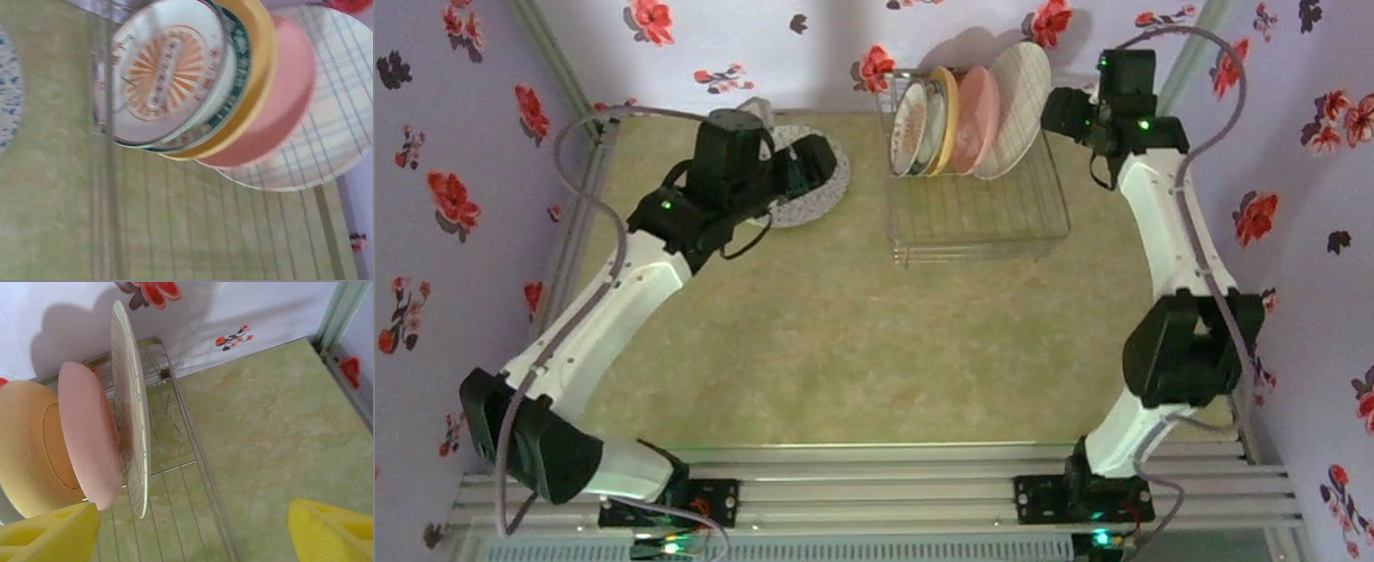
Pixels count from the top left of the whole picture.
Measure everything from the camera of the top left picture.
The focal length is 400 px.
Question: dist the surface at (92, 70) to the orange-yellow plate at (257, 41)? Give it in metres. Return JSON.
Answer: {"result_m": 0.205}

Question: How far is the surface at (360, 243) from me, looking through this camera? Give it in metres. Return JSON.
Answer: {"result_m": 0.785}

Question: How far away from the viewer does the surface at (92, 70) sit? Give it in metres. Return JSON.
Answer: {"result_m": 0.494}

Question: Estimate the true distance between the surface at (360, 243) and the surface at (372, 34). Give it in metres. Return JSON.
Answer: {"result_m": 0.450}

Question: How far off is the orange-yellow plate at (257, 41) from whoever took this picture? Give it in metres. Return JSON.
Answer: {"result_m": 0.413}

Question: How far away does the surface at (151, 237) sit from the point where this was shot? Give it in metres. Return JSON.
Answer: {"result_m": 0.467}

